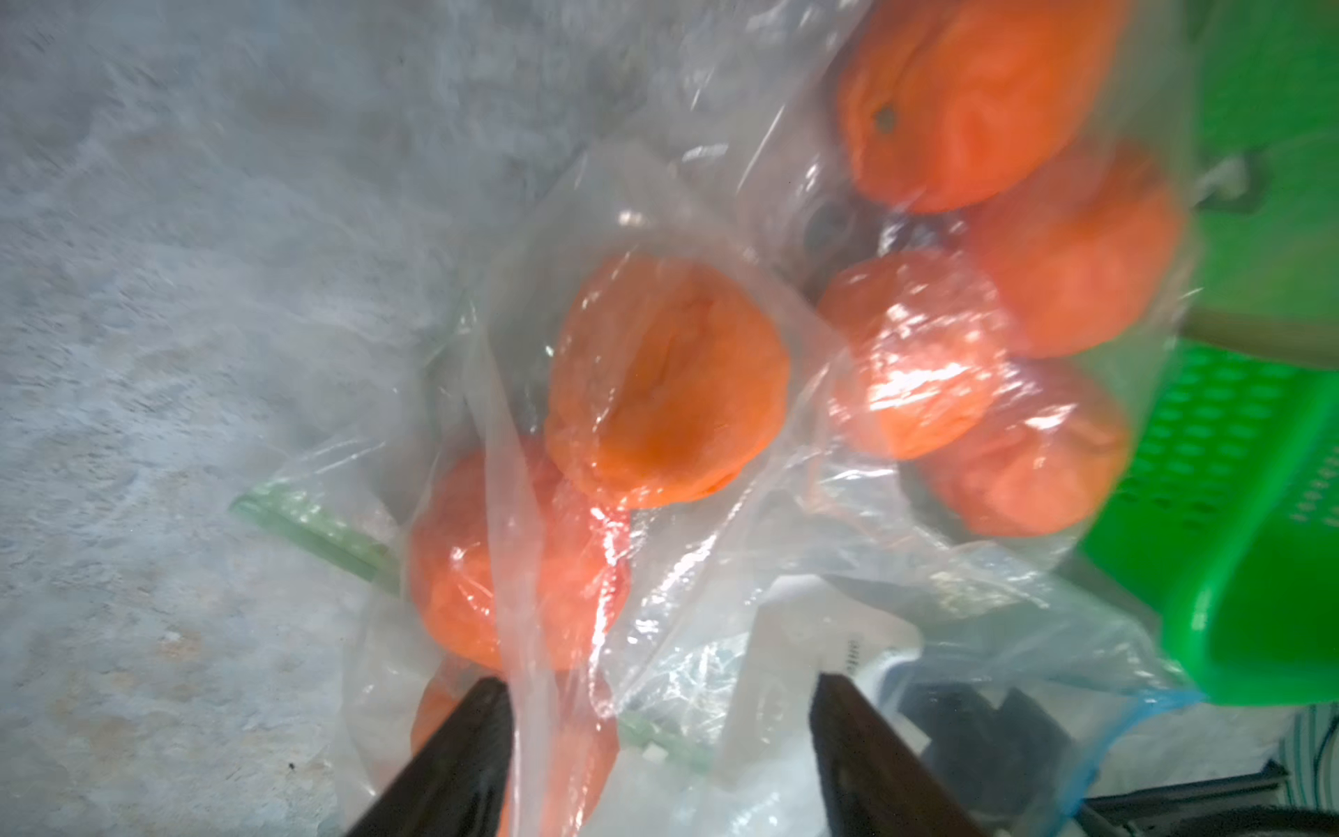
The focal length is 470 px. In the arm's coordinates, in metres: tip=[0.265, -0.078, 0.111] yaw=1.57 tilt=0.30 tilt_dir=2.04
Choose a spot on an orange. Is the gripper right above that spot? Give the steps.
Orange: pixel (969, 82)
Going straight down, the gripper lands at: (610, 527)
Offset right in the picture ≈ 0.101 m
Offset up in the picture ≈ 0.120 m
Picture right, in the arm's axes = (cos(yaw), sin(yaw)) = (cos(1.57), sin(1.57)) = (0.001, 1.000)
Picture up, in the arm's axes = (-sin(yaw), cos(yaw)) = (-1.000, 0.001)
Move = offset right · picture right + offset up · picture up = 0.101 · (0.001, 1.000) + 0.120 · (-1.000, 0.001) = (-0.120, 0.101) m
New position = tip + move = (0.265, -0.078) + (-0.120, 0.101) = (0.145, 0.023) m
Distance to move = √((-0.120)² + 0.101²) = 0.157 m
Lined up (within 0.02 m)? 0.157 ≥ 0.02, so no
